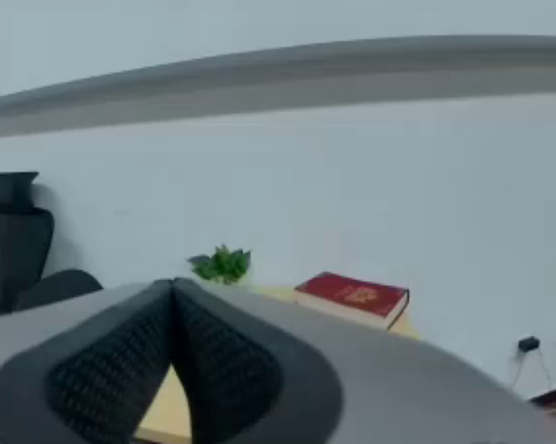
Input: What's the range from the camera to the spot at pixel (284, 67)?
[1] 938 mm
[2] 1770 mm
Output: [1] 938 mm
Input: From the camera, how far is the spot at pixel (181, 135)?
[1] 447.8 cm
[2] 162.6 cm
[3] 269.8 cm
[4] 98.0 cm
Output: [4] 98.0 cm
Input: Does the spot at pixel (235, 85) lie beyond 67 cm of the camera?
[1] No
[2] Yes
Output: [2] Yes
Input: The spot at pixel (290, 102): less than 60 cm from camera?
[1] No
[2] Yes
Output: [1] No
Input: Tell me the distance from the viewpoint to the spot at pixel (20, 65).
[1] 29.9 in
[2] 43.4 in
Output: [1] 29.9 in
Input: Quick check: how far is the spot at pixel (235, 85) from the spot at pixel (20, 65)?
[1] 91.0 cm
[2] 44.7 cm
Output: [1] 91.0 cm
